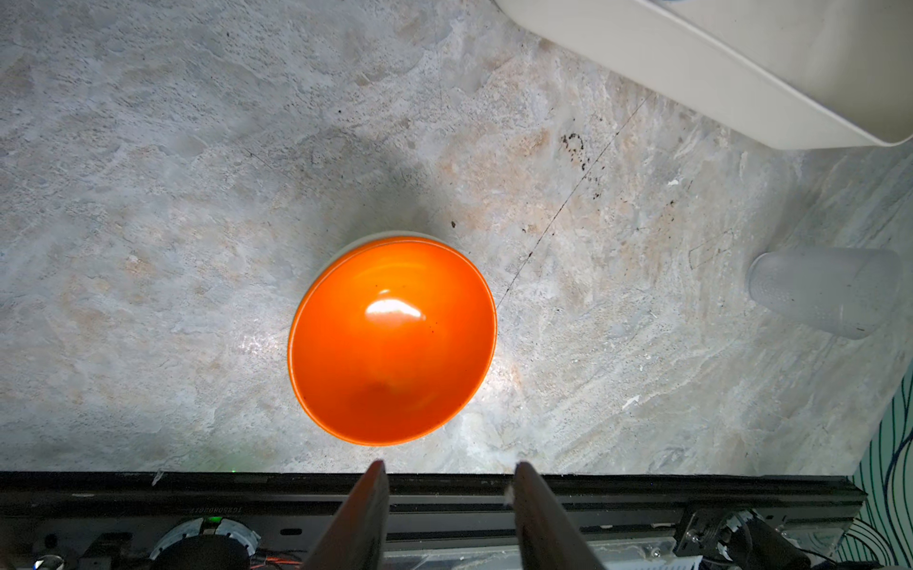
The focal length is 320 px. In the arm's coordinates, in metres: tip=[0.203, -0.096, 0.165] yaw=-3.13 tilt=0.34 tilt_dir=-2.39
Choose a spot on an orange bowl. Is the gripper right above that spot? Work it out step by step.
Orange bowl: at (394, 327)
Where the gripper would land: (400, 338)
Gap right in the picture ≈ -0.003 m
Gap up in the picture ≈ 0.007 m
Picture right, in the arm's axes = (cos(yaw), sin(yaw)) = (cos(-3.13), sin(-3.13)) = (-1.000, -0.012)
Picture up, in the arm's axes = (-sin(yaw), cos(yaw)) = (0.012, -1.000)
Move = gap right × picture right + gap up × picture up = -0.003 × (-1.000, -0.012) + 0.007 × (0.012, -1.000) = (0.003, -0.007) m
New position = tip + move = (0.203, -0.096) + (0.003, -0.007) = (0.206, -0.103) m
Length of the move = √(0.003² + (-0.007)²) = 0.008 m
Lined up (within 0.02 m)? 0.008 < 0.02, so yes
